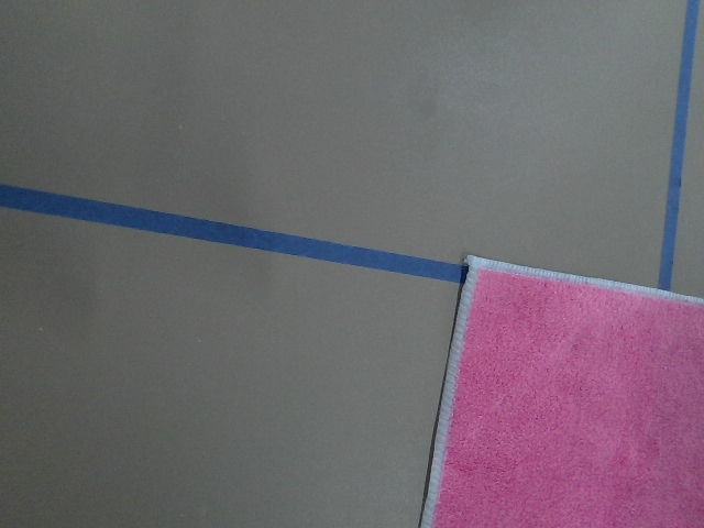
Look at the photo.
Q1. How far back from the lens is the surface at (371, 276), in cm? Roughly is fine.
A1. Approximately 27cm

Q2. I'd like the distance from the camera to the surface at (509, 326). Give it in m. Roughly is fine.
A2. Approximately 0.29m

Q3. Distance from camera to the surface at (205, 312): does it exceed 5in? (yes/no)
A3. Yes

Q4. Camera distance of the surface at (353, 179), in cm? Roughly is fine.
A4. Approximately 27cm

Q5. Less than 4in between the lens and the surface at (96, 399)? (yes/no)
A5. No

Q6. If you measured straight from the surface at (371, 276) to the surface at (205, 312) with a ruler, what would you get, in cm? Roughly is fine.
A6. Approximately 9cm

